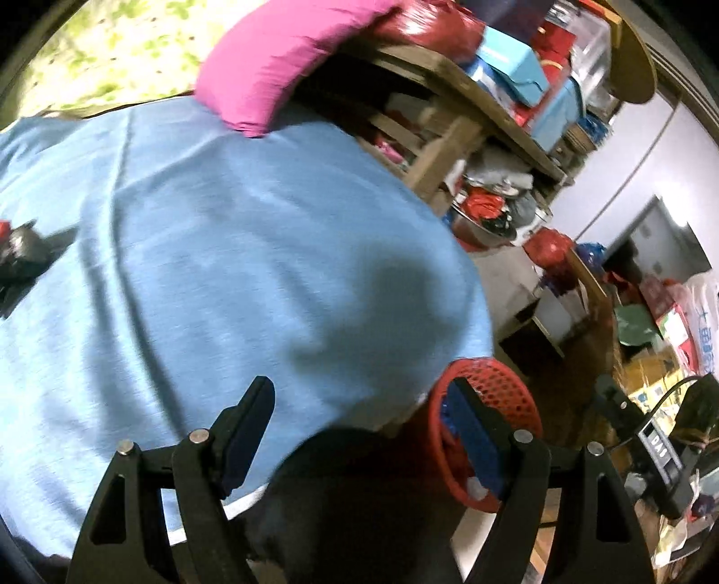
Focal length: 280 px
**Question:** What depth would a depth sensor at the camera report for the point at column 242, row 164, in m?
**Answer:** About 0.325 meters

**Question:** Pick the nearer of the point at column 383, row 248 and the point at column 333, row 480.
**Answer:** The point at column 333, row 480

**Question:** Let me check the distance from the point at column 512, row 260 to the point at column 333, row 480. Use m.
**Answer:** About 1.755 meters

